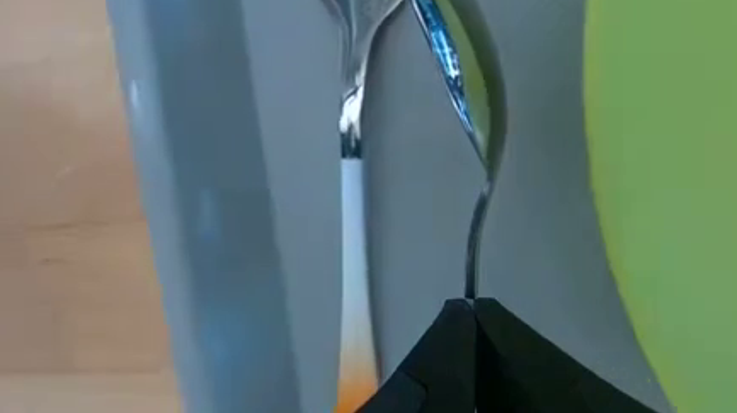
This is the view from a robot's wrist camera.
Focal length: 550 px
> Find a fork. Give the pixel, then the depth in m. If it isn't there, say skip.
[349, 104], 0.13 metres
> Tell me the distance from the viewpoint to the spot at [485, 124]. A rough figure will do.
approximately 0.12 metres
